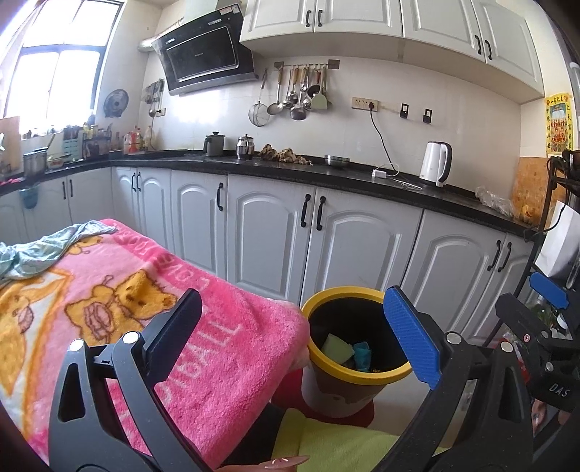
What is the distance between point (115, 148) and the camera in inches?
62.19

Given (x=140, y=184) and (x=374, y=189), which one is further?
(x=140, y=184)

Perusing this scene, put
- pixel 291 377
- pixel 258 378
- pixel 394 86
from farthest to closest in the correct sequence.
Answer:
pixel 394 86 → pixel 291 377 → pixel 258 378

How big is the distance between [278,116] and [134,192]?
109.8 centimetres

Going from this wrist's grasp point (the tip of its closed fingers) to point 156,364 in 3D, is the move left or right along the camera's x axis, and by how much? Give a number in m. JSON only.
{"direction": "left", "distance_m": 0.049}

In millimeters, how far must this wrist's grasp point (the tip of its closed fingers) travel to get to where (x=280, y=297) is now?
920

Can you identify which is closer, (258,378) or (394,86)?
(258,378)

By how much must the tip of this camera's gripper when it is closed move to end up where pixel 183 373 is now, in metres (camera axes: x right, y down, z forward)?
(-0.131, 0.140, 0.081)

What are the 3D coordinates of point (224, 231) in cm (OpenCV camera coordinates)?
(-30.8, 0.2, 101.6)

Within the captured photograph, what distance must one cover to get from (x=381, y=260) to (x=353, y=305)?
32.5 centimetres

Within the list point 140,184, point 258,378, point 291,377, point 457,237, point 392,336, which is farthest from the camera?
point 140,184

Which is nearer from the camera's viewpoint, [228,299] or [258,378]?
[258,378]

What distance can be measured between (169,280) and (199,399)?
261 mm

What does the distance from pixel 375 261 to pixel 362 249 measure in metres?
0.067

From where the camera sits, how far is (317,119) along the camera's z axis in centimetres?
123.4

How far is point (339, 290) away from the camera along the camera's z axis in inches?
20.27

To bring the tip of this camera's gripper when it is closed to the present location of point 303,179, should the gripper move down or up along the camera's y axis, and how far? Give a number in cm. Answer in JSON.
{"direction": "up", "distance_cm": 21.9}

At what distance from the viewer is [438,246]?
0.678 meters

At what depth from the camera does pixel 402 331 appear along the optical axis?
0.282ft

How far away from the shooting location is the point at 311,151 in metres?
1.301

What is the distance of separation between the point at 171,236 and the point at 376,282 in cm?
112.4

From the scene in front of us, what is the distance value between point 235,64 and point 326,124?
2.510 feet

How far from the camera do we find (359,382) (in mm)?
282

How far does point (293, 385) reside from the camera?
0.498m

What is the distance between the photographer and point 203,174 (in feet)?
3.181

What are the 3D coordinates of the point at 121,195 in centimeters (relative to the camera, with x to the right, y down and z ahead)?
(-127.1, -26.7, 132.5)

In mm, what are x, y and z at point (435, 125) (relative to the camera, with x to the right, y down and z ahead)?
(838, -605, 976)
